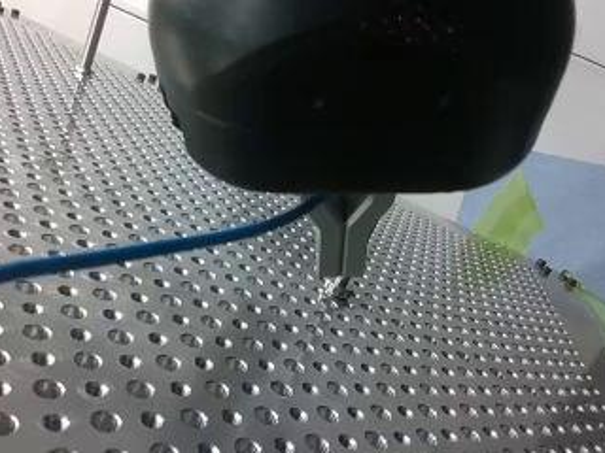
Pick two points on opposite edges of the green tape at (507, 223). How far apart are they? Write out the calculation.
Real size ≈ 6.9 cm
Edge pixels: (492, 198), (538, 230)
Size in the image = √((538 − 492)² + (230 − 198)²) = 56 px
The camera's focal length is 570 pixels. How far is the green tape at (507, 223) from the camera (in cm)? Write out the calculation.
Depth = focal length × real size ÷ size in the image = 570 × 6.9 ÷ 56 = 70.2 cm
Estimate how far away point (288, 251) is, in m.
0.36
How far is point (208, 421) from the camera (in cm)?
18.6
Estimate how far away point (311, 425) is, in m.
0.21
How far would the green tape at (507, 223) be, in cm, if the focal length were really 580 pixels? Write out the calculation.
Depth = focal length × real size ÷ size in the image = 580 × 6.9 ÷ 56 = 71.5 cm
